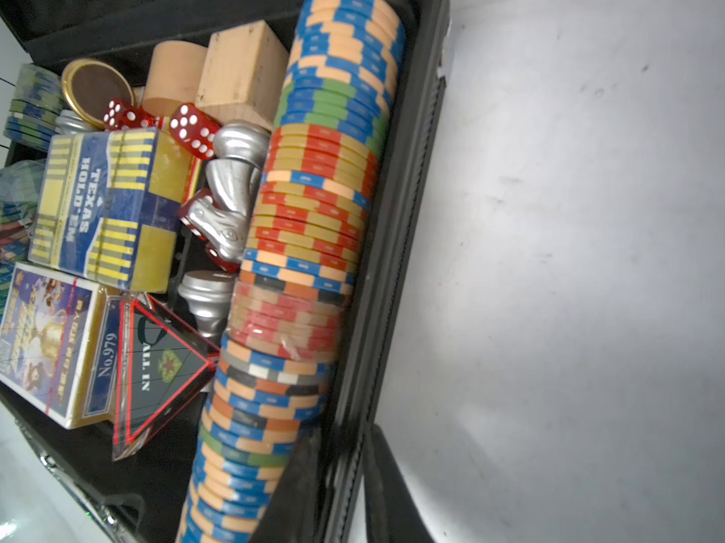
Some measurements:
(1) Is it the spot at pixel (58, 285) or the spot at pixel (45, 21) that's closer to the camera?
Solution: the spot at pixel (58, 285)
(2) How much distance separates the camera from the spot at pixel (343, 19)?
Solution: 87 millimetres
(3) Estimate how far from the lens the spot at pixel (633, 341) is.
Solution: 94 millimetres
(4) Range to the spot at pixel (337, 497)?
Solution: 66 millimetres
(5) the depth at the spot at pixel (11, 233)?
Solution: 185 millimetres
